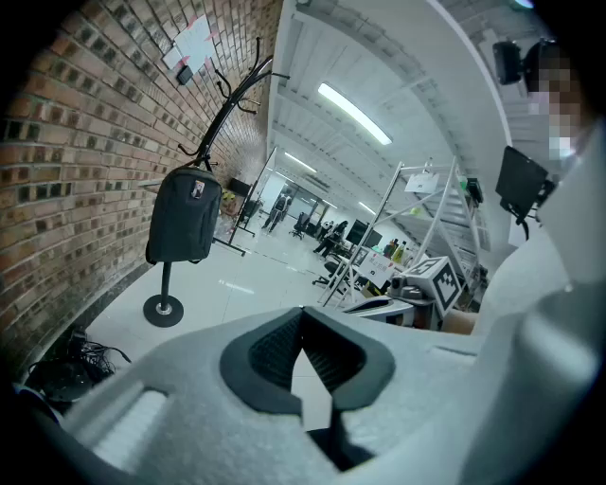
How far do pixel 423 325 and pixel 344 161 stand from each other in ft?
14.29

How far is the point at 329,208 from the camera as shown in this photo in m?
4.61

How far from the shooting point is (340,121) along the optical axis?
7.182 feet

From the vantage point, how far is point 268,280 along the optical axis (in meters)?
1.93

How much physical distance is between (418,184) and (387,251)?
694 millimetres

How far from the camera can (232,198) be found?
198.7 centimetres

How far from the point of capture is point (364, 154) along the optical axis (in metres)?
2.57

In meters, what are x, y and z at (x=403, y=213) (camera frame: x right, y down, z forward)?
(0.905, -0.250, 1.115)

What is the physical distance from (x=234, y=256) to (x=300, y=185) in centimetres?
334.5

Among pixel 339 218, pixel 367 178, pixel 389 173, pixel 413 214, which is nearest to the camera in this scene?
pixel 413 214

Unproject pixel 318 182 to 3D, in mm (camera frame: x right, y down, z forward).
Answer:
(519, -1930, 4448)

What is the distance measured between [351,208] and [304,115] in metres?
3.24

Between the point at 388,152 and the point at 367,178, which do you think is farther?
the point at 367,178

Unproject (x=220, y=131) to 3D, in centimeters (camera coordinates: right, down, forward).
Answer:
(-84.4, -113.0, 112.8)

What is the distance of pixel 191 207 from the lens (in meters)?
0.50

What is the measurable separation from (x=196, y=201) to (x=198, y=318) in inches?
36.44

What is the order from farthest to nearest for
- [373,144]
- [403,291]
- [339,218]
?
[339,218]
[373,144]
[403,291]

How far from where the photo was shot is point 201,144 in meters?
0.53

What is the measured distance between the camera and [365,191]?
14.282 ft

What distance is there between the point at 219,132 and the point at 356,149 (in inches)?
99.47

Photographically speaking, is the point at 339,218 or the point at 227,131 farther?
the point at 339,218

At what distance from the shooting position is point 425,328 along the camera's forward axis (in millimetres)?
154
